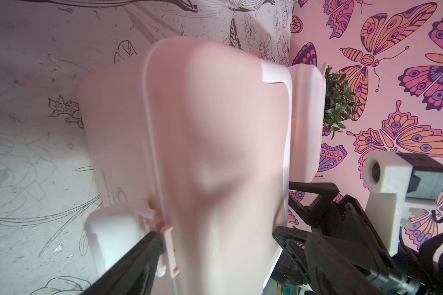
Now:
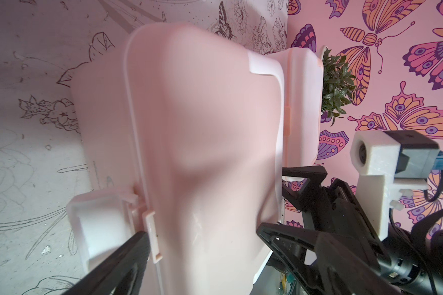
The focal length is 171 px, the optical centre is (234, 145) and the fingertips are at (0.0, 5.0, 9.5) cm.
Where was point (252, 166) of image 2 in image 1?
[264, 179]
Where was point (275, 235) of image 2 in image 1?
[290, 238]
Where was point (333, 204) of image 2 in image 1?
[342, 217]
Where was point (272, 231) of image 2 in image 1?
[288, 234]
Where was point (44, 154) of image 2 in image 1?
[65, 152]
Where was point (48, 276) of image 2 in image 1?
[57, 275]
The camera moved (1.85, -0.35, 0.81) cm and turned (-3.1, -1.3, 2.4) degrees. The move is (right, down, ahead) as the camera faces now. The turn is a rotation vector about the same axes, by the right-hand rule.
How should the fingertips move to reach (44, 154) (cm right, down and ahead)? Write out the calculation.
In image 1: (65, 152)
Lens distortion: small
Corrected for the turn = (65, 152) rotated by (3.1, 1.3, -2.4) degrees = (73, 150)
Shift in x = 73 - 44 = 29 px
Pixels from centre = 73 - 234 = -161 px
Depth = (focal length * move right - pixels from centre * move ahead) / shift = (171 * 1.85 - (-161) * 0.81) / 29 = (316.35 - (-130.41)) / 29 = 446.76 / 29 = 15.4 cm
Right of the camera = (x - centre x) * depth / focal length = (44 - 234) * 15.4 / 171 = -17.1 cm
Down from the camera = (y - centre y) * depth / focal length = (154 - 145) * 15.4 / 171 = 0.8 cm
Offset = (right, down, depth) - fingertips = (-17.1, 0.8, 15.4) - (0.0, 5.0, 9.5) = (-17.1, -4.2, 5.9) cm
Would the fingertips close on that exact spot? no
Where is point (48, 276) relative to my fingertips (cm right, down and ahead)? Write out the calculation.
In image 1: (57, 275)
Lens distortion: small
Corrected for the turn = (57, 275) rotated by (3.1, 1.3, -2.4) degrees = (76, 265)
Shift in x = 76 - 48 = 28 px
Pixels from centre = 76 - 234 = -158 px
Depth = (focal length * move right - pixels from centre * move ahead) / shift = (171 * 1.85 - (-158) * 0.81) / 28 = (316.35 - (-127.98)) / 28 = 444.33 / 28 = 15.9 cm
Right of the camera ~ -17.4 cm
Down from the camera ~ 11.5 cm
Offset = (right, down, depth) - fingertips = (-17.4, 11.5, 15.9) - (0.0, 5.0, 9.5) = (-17.4, 6.5, 6.4) cm
Would the fingertips close on that exact spot? no
